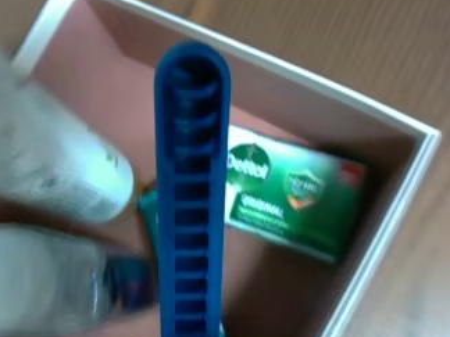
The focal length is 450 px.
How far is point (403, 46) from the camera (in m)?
0.274
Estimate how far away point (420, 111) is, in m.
0.266
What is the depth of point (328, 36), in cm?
28.5
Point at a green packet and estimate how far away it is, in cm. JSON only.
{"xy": [293, 186], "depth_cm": 24.4}
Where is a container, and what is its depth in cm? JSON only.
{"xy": [99, 40], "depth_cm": 26.9}
